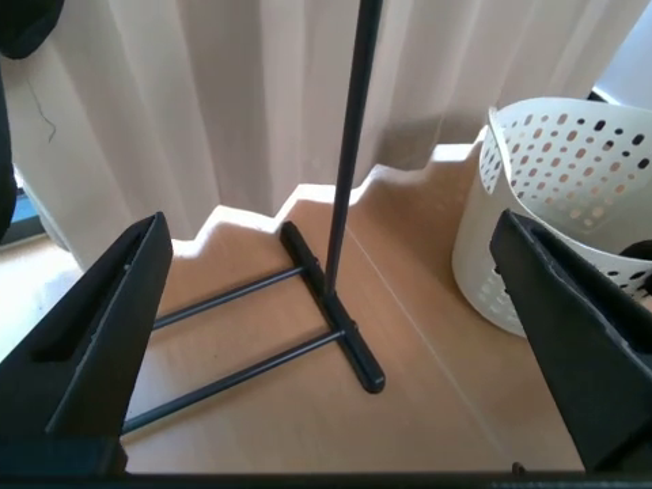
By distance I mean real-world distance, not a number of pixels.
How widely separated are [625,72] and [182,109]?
114.4 cm

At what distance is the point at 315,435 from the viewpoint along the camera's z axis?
759mm

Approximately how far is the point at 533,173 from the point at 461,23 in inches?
13.97

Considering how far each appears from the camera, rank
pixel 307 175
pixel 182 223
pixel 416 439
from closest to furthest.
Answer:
pixel 416 439, pixel 182 223, pixel 307 175

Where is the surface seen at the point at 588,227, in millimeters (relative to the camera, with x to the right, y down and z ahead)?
(579, -37, 1007)

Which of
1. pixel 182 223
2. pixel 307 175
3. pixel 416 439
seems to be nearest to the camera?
pixel 416 439

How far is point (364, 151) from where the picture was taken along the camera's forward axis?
1019mm

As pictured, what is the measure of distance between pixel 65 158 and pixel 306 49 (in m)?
0.451

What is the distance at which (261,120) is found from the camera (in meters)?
0.793

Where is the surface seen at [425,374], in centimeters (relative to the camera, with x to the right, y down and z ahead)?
(18.6, 24.6, 84.5)

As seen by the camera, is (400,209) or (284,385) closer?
(284,385)

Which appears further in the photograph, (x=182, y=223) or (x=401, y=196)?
(x=401, y=196)

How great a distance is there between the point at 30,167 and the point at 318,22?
519 mm

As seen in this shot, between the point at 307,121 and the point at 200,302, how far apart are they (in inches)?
17.19

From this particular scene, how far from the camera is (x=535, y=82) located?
1.145 m

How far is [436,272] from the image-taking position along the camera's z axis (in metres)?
0.988

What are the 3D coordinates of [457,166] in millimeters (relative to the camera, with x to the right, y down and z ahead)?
(346, -208, 1203)

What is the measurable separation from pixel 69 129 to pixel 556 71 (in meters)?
1.130

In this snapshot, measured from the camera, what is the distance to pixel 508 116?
2.751 feet

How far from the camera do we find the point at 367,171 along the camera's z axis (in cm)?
109.9

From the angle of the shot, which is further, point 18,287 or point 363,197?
point 363,197

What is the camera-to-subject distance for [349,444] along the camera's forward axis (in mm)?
755

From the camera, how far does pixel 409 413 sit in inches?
31.31
